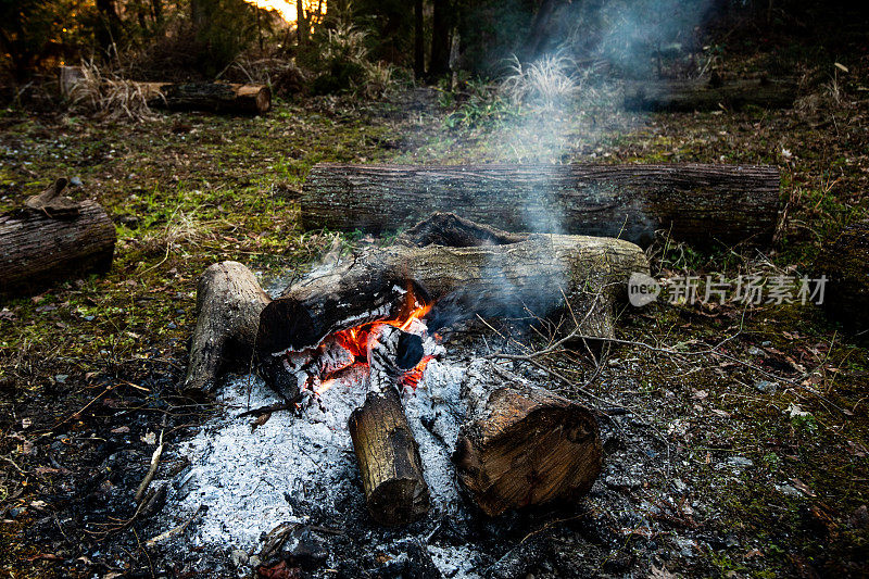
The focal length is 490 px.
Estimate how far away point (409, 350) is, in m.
2.982
